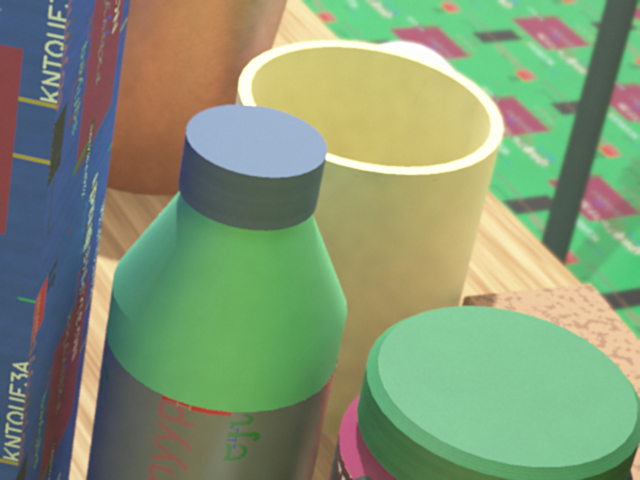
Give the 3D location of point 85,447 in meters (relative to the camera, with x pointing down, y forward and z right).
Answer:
(0.055, 0.520, -0.062)

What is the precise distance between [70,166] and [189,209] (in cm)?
3.0

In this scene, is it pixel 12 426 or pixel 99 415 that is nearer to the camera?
pixel 12 426

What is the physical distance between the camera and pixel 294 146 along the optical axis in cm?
41.2

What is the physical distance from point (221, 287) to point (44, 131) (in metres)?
0.060

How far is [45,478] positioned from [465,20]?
2.001 m

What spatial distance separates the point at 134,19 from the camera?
590 millimetres

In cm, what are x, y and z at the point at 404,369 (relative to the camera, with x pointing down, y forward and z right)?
(2.6, 39.6, 1.7)

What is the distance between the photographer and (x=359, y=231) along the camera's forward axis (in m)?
0.507

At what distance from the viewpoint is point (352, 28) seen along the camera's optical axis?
2342mm

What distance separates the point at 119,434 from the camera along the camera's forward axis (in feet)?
1.416

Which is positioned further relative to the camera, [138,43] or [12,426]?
[138,43]

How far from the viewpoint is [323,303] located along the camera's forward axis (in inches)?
16.57

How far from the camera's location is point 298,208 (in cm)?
40.8

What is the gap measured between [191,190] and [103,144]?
34 mm

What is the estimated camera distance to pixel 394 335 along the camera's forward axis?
0.406 m

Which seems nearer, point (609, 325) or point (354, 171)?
point (354, 171)

